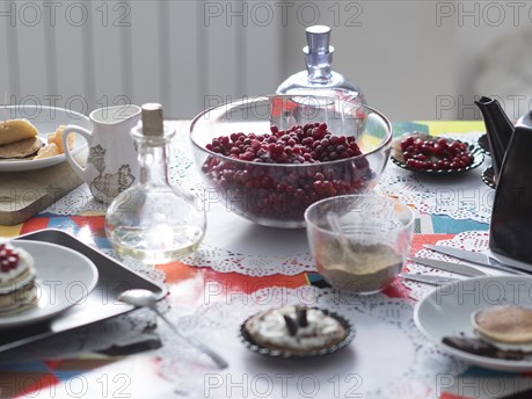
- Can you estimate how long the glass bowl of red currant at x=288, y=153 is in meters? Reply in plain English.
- I'd say 0.23 meters.
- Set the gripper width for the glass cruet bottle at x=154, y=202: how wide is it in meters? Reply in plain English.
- Around 0.10 meters, I'd say.
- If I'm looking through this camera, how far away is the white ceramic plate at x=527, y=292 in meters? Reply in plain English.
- The depth is 1.66 meters.
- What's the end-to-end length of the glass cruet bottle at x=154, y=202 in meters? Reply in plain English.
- About 0.18 meters, I think.
